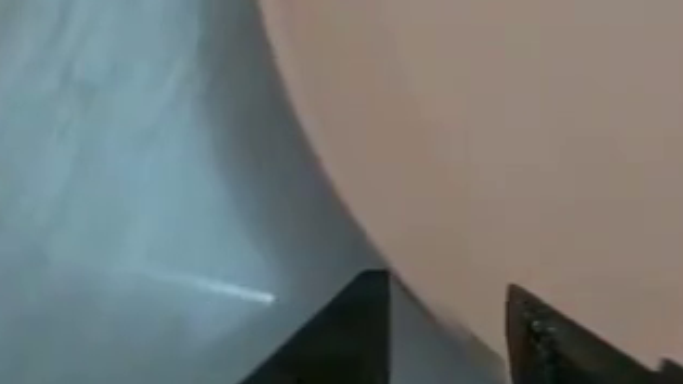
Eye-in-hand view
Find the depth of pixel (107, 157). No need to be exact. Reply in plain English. The range from the camera to pixel (107, 157) is 12 centimeters.
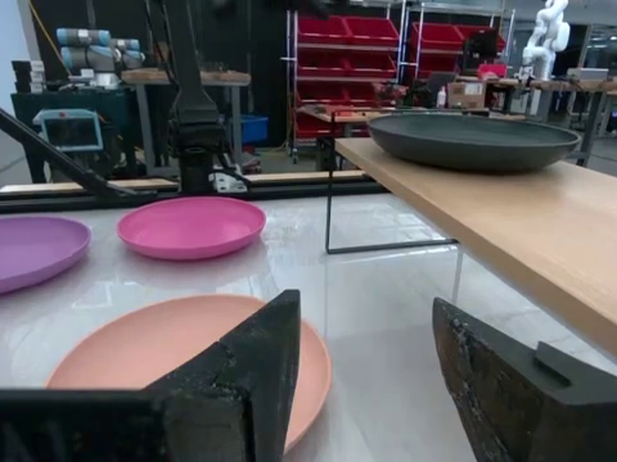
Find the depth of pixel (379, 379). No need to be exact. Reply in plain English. The range from the camera to pixel (379, 379) is 32 centimeters.
